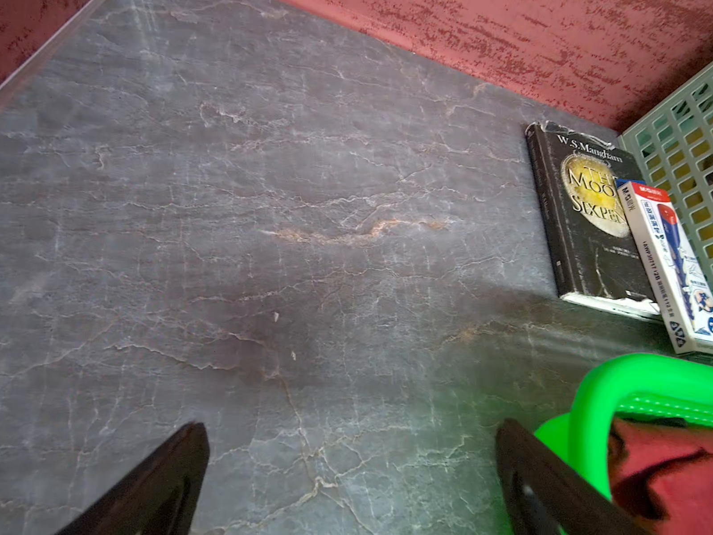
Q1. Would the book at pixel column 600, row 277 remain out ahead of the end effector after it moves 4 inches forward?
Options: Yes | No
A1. Yes

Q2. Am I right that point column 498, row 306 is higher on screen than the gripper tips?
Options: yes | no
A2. yes

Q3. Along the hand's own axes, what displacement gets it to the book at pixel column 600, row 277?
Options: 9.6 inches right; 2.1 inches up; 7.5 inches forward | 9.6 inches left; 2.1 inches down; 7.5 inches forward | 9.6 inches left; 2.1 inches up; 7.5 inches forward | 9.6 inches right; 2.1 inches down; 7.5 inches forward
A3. 9.6 inches right; 2.1 inches down; 7.5 inches forward

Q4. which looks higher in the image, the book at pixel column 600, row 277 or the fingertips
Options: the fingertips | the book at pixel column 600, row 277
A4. the book at pixel column 600, row 277

